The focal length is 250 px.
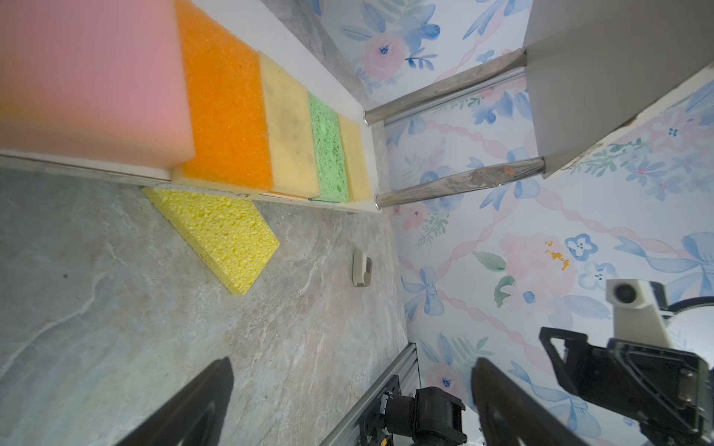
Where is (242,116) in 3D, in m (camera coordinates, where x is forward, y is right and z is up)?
(0.192, -0.084, 0.080)

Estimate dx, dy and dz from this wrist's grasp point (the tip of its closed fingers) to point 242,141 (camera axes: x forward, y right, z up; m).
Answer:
(0.094, -0.083, 0.111)

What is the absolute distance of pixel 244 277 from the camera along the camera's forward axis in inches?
10.01

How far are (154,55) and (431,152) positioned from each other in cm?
81.5

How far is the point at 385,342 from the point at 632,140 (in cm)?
75.2

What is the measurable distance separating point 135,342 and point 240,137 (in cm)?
16.1

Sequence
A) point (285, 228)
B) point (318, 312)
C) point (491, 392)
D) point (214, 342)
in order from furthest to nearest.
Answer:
point (318, 312) > point (285, 228) > point (214, 342) > point (491, 392)

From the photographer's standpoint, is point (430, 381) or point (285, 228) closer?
point (285, 228)

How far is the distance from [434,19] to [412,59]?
0.110 meters

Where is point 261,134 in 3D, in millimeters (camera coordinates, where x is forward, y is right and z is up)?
(208, -75, 72)

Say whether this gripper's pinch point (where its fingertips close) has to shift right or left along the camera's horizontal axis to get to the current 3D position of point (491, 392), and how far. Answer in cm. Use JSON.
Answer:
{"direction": "right", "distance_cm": 4.6}

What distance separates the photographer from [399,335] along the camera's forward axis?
2.229 feet

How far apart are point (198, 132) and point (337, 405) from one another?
1.325 feet

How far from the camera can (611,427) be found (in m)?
0.567

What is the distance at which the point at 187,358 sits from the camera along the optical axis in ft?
0.699

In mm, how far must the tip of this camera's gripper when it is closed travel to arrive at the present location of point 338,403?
366

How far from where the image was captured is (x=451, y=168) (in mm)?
804

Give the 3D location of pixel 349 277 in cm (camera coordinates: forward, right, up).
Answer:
(48.1, -0.5, -9.1)

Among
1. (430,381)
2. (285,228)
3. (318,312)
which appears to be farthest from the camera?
(430,381)

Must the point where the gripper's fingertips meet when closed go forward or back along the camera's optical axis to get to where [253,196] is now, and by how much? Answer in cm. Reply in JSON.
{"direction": "forward", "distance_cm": 13.2}

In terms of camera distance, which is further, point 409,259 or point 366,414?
point 409,259

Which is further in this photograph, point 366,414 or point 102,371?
point 366,414

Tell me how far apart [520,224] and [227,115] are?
0.763 metres

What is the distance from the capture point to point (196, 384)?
0.076 meters

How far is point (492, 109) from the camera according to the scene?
0.761m

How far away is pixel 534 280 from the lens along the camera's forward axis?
0.665 meters

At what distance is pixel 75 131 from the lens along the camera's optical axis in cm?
10.3
